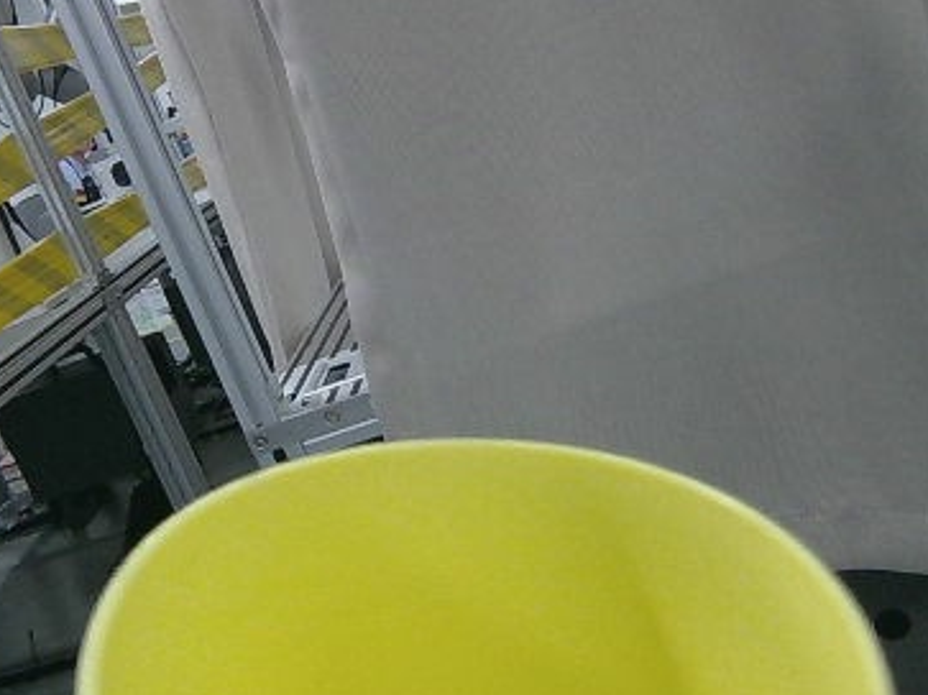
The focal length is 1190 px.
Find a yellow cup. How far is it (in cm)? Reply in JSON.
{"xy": [417, 663], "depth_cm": 15.7}
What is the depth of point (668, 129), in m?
0.78
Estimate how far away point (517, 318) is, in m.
0.82
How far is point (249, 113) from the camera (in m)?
1.09
